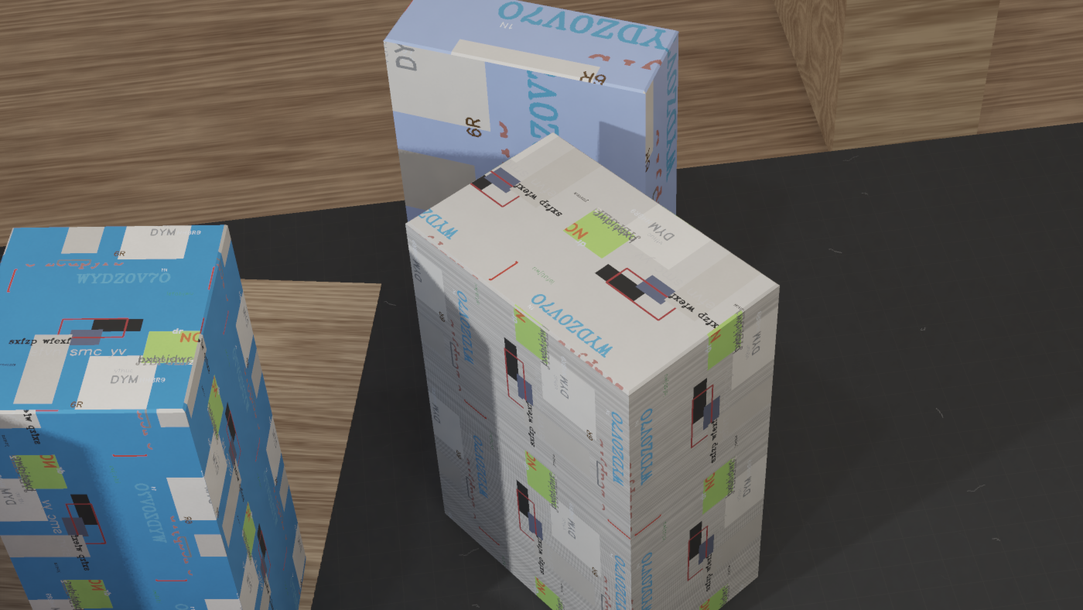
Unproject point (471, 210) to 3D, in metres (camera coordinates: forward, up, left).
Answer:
(0.576, 0.031, 0.023)

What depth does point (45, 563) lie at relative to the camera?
0.547 metres

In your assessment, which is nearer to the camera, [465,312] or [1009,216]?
[465,312]

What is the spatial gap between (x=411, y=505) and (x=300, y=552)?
51mm

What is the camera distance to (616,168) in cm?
63.3

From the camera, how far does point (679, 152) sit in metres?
1.837

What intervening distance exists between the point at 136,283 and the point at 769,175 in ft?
1.223

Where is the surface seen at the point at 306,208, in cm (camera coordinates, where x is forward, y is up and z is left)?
(180.0, 10.0, 24.3)

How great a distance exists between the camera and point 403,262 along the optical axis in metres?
0.787

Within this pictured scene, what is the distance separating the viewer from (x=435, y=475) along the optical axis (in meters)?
0.700

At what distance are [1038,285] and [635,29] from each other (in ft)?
0.795

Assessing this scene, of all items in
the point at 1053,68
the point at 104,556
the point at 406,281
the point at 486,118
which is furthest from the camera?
the point at 1053,68

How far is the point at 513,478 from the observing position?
0.616m

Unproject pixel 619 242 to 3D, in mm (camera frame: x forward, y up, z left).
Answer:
(562, 20, -25)

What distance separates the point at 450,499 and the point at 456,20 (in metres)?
0.183

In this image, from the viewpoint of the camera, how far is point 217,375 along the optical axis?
0.532 meters

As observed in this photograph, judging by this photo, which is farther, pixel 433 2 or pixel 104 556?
pixel 433 2

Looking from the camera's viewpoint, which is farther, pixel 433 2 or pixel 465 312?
pixel 433 2

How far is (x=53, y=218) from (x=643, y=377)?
1.398 metres

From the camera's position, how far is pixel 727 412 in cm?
56.8

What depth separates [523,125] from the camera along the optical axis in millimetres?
635

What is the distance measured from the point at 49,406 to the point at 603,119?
22.5 cm

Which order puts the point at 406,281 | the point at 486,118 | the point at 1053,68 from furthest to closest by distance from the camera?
1. the point at 1053,68
2. the point at 406,281
3. the point at 486,118
